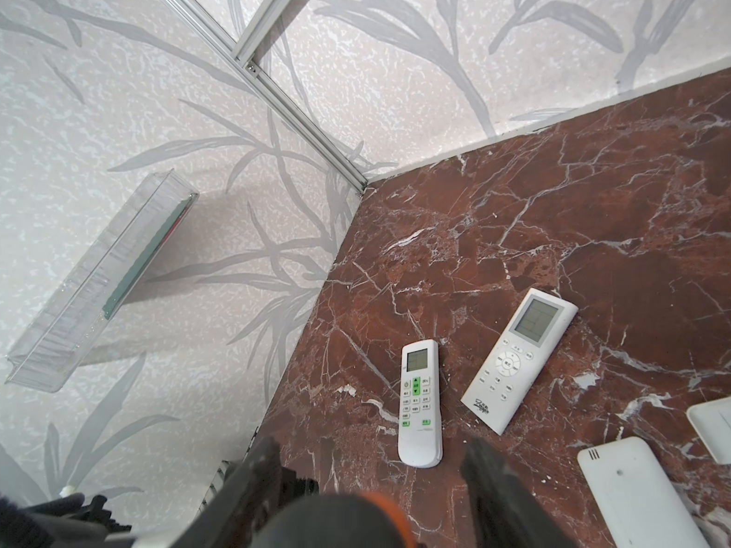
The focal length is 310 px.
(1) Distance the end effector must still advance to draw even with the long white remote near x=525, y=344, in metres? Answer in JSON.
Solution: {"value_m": 0.216}
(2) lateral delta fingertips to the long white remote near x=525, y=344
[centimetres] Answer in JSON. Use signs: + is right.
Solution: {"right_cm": 18.1}
